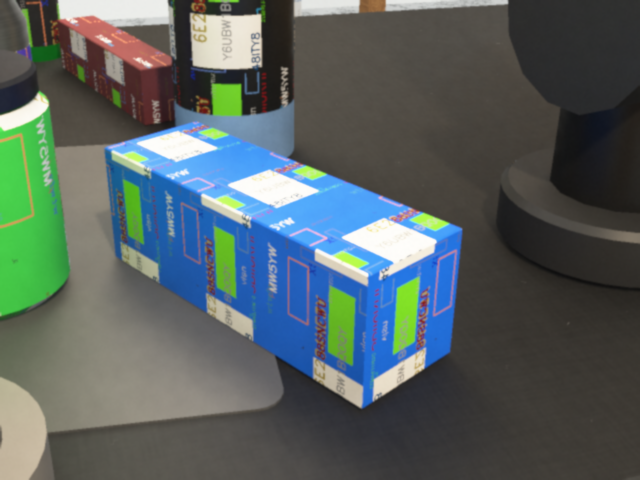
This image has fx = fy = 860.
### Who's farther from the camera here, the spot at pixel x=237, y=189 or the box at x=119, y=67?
the box at x=119, y=67

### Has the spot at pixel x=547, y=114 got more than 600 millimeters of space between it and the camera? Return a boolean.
true

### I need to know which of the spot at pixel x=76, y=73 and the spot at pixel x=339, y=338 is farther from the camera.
the spot at pixel x=76, y=73

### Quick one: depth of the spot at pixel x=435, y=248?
approx. 374 millimeters

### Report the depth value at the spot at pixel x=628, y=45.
approx. 418 millimeters

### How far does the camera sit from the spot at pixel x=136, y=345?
approx. 417 millimeters

